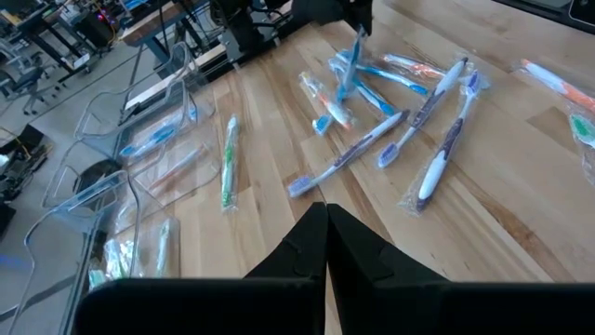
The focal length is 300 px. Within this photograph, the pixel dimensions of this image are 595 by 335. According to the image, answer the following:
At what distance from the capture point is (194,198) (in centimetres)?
46.4

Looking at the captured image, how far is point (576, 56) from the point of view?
330 millimetres

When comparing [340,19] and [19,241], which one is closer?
[340,19]

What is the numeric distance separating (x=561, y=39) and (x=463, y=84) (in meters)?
0.127

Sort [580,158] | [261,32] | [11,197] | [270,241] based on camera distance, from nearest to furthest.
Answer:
[580,158]
[270,241]
[261,32]
[11,197]

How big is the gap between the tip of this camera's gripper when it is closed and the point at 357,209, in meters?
0.230

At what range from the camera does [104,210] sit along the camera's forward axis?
0.443m

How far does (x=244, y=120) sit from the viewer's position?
21.21 inches

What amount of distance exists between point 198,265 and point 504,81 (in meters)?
0.434

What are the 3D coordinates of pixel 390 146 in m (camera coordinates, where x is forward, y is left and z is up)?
(0.350, -0.106, 0.027)

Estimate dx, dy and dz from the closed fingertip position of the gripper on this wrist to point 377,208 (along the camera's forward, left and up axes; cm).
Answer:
(21.2, -7.4, -2.2)

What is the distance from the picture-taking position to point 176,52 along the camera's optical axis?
61.5 centimetres

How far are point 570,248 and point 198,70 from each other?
66.6 cm

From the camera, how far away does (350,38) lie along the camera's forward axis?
559mm

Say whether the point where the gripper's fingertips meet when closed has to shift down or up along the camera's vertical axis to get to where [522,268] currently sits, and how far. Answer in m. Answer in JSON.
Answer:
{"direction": "down", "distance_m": 0.059}

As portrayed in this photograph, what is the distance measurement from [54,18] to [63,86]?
1.072 m

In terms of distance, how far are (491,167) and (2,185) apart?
4448 millimetres

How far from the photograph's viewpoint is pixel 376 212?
1.048 feet

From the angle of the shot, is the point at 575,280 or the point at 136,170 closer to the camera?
the point at 575,280

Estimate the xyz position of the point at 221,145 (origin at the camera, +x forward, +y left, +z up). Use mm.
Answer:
(519, 134, 42)

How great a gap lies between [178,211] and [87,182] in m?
0.239

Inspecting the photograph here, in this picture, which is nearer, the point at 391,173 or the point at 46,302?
the point at 391,173

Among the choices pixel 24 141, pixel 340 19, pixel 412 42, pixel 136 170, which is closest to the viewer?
pixel 340 19

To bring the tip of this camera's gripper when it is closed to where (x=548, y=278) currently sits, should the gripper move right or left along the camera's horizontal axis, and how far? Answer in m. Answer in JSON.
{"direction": "right", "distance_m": 0.178}

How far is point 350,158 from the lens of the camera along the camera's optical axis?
1.240 ft

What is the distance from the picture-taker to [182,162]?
0.536m

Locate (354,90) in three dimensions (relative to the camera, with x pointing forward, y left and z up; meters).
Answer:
(0.457, -0.084, 0.121)
